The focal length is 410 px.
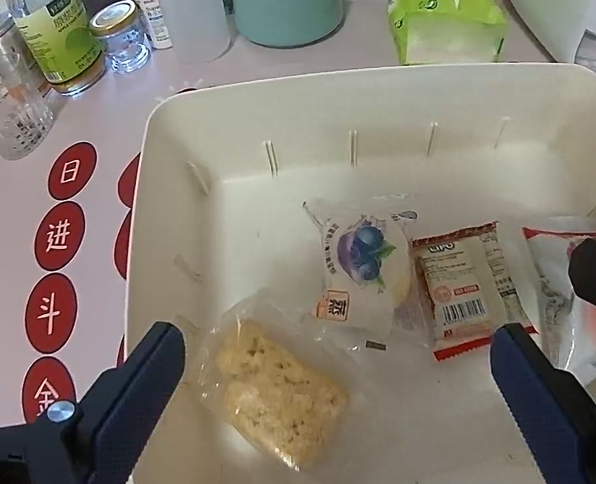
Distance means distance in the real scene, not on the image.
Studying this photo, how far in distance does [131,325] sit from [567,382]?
6.50 inches

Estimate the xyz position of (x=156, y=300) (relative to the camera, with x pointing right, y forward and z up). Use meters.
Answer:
(-0.072, 0.197, -0.030)

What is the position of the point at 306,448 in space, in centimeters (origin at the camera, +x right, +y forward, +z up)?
(0.3, 19.1, -10.6)

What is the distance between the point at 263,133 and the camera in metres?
0.263

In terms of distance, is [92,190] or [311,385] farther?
[92,190]

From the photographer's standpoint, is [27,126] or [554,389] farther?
[27,126]

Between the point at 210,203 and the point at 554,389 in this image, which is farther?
the point at 210,203

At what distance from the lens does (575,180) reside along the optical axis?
0.869ft

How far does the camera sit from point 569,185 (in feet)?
0.884

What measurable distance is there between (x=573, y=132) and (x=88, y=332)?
395mm

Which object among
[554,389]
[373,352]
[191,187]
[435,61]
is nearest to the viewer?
[554,389]

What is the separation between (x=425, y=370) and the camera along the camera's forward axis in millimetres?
228

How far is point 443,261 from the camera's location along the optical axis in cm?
24.3

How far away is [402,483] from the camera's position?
0.650 ft

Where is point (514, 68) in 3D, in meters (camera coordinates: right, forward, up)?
(0.142, 0.222, 0.114)

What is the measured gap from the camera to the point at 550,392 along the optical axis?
7.3 centimetres

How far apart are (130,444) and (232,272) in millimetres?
192

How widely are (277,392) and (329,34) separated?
0.343m

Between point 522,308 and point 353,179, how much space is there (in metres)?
0.149

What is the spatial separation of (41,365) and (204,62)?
31.5 centimetres

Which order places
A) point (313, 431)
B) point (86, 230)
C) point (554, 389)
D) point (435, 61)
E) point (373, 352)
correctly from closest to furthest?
point (554, 389) → point (313, 431) → point (373, 352) → point (86, 230) → point (435, 61)

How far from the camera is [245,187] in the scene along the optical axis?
0.971 ft

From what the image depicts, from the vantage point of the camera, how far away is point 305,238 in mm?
275
